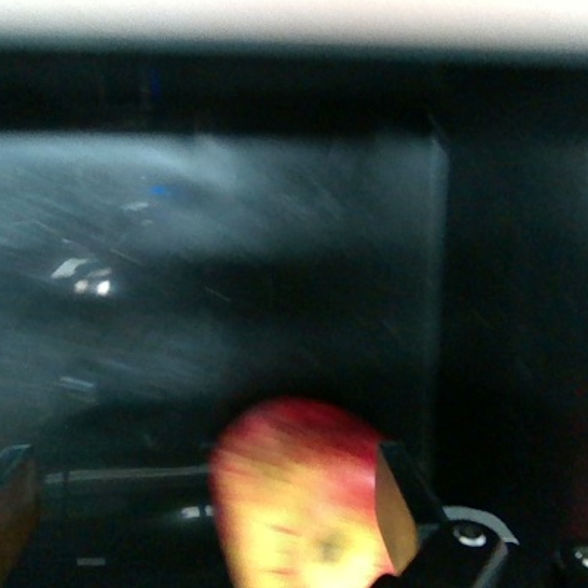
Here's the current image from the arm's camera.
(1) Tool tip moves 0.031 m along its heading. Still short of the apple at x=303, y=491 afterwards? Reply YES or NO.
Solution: NO
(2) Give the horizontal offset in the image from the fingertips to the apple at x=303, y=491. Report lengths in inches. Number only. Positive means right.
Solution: +1.1
